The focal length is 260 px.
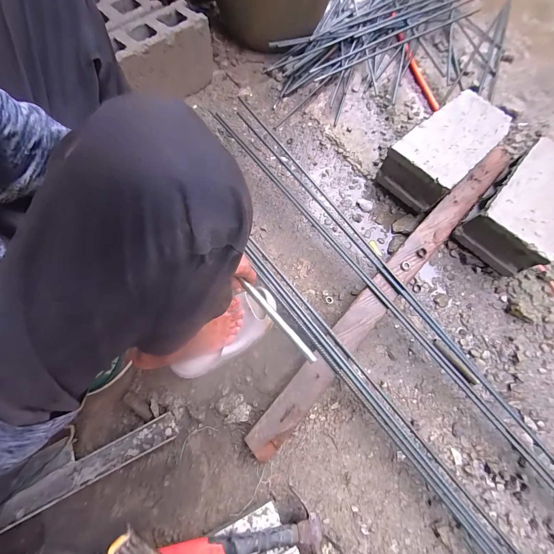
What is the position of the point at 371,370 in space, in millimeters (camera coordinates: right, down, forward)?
(239, 236, 658)

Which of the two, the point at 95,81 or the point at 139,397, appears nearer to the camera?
the point at 95,81

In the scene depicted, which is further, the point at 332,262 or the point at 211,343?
the point at 332,262

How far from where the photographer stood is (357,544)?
0.540 m

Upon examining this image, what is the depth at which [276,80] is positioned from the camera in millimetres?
966

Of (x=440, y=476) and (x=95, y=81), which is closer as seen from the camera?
(x=95, y=81)

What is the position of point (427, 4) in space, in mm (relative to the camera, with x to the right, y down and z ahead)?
(589, -1064, 1016)

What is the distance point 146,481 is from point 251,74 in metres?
1.270

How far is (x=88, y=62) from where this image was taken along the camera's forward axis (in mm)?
350

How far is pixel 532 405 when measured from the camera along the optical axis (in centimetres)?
63.4

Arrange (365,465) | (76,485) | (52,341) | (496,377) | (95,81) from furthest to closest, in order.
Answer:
(496,377) → (365,465) → (76,485) → (95,81) → (52,341)

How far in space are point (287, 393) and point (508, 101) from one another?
1.273m

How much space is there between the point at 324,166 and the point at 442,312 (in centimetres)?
56.8

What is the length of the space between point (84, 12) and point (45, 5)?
3.9 centimetres

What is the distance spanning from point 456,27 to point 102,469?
1.767 m

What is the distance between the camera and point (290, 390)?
1.885 ft

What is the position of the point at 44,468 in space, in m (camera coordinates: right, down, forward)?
(-0.429, 0.353, 0.480)

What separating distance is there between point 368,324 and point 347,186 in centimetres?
45.3

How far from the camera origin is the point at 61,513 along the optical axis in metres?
0.509

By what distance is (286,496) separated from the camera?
0.559 meters

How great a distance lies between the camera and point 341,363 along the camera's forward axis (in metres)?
0.597

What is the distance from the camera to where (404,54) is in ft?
3.189

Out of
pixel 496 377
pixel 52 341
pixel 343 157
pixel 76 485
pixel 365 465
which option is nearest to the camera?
pixel 52 341
